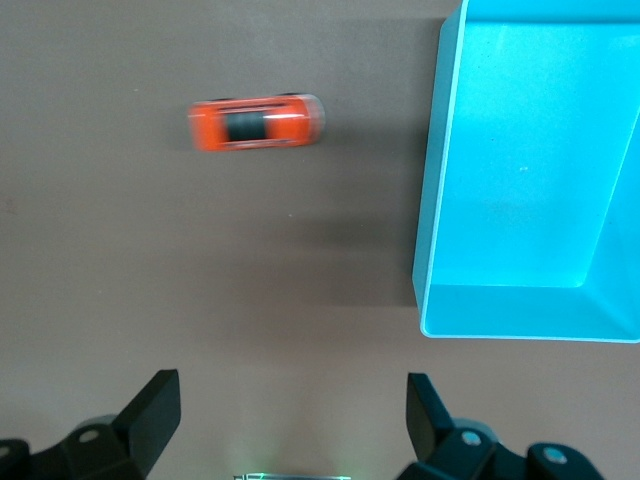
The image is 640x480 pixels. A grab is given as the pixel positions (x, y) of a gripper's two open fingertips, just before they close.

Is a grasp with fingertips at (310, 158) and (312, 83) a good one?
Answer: No

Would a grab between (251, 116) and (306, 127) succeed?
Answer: No

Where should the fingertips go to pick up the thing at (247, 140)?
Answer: [[246, 90], [254, 155]]

